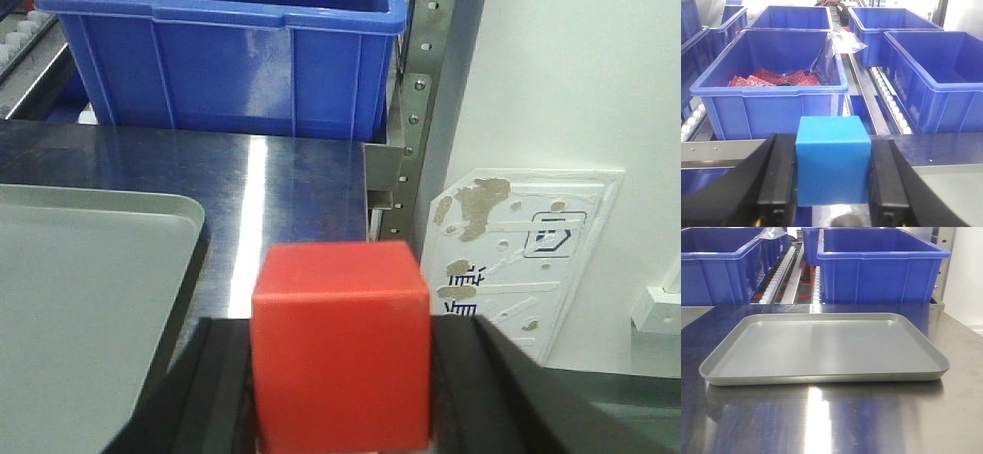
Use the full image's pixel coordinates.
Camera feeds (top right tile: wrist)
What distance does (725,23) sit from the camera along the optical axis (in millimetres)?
962

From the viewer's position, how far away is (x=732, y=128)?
1.898 feet

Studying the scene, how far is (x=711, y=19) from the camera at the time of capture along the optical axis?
1.125 meters

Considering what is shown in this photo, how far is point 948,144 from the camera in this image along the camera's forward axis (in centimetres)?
56.2

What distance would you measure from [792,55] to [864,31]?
11.93 inches

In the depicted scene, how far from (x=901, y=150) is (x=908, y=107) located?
22.2cm

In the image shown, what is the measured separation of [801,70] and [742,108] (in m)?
0.315

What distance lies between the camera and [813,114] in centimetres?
57.1

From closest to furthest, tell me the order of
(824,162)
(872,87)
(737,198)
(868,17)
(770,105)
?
(737,198) < (824,162) < (770,105) < (872,87) < (868,17)

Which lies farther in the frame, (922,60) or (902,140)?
(922,60)

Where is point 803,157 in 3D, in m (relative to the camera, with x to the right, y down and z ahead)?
(-0.010, 0.025, 0.105)

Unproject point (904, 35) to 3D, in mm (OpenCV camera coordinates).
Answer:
(308, -264, 932)

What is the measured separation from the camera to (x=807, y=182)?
0.112 meters

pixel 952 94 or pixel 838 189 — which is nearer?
pixel 838 189

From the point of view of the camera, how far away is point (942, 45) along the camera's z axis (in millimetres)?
959

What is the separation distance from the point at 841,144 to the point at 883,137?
50.3 cm

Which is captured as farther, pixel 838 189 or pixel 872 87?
pixel 872 87

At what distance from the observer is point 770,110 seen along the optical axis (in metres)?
0.554

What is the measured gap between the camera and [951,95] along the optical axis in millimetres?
562

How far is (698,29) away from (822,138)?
2.922ft

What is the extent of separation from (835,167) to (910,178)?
0.033 metres

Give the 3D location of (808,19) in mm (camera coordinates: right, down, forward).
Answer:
(-100, -456, 1302)

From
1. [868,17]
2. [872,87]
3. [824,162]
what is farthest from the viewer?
[868,17]
